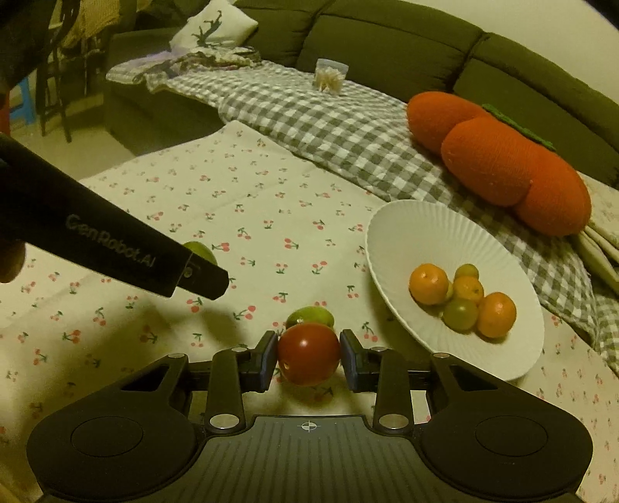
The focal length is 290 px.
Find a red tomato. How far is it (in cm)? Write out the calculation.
Position in the image: (308, 348)
Opposite edges: (308, 322), (308, 386)
Apparent size = 386 − 322 = 64 px
Real size ≈ 3.0 cm
Distance from the camera = focal length × real size ÷ apparent size = 290 × 3.0 ÷ 64 = 13.6 cm
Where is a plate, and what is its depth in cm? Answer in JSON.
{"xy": [409, 233], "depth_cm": 29.0}
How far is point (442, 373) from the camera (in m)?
0.076
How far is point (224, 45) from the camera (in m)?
0.901
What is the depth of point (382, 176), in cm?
37.0
